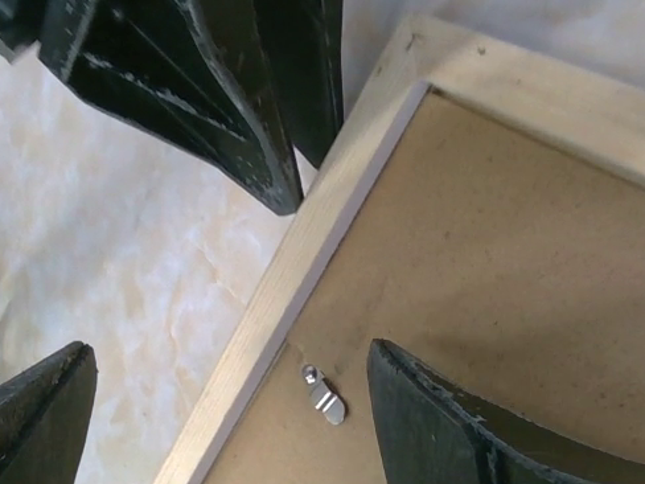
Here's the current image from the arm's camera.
<question>I want to know how far the spot at pixel (1, 49) is from the camera.
a) 30.4 centimetres b) 6.6 centimetres c) 14.1 centimetres</question>
<answer>c)</answer>
<question>From the camera, how far is the spot at pixel (600, 324)?
a) 13.6 centimetres b) 27.3 centimetres c) 54.9 centimetres d) 110.4 centimetres</question>
<answer>a)</answer>
<question>I want to know how far the spot at pixel (588, 138) is from the camera.
a) 28.0 centimetres b) 13.4 centimetres</question>
<answer>b)</answer>
